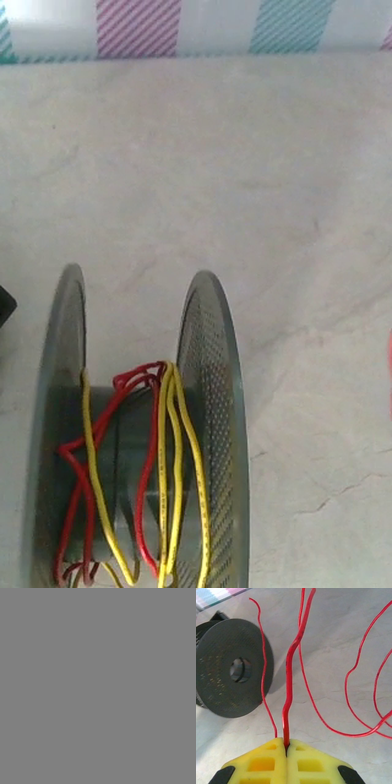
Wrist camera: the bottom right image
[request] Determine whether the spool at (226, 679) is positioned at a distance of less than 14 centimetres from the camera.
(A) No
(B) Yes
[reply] (A) No
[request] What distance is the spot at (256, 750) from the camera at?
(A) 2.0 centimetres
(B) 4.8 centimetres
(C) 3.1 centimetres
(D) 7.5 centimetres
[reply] (D) 7.5 centimetres
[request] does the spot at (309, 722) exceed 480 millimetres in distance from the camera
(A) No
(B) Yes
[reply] (A) No
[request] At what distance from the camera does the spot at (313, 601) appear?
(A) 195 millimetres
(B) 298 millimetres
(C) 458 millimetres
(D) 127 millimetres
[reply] (C) 458 millimetres
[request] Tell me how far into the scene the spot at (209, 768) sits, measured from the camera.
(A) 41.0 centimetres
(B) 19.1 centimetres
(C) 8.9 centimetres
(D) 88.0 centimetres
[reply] (A) 41.0 centimetres
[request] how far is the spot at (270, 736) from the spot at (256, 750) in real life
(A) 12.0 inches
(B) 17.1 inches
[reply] (A) 12.0 inches
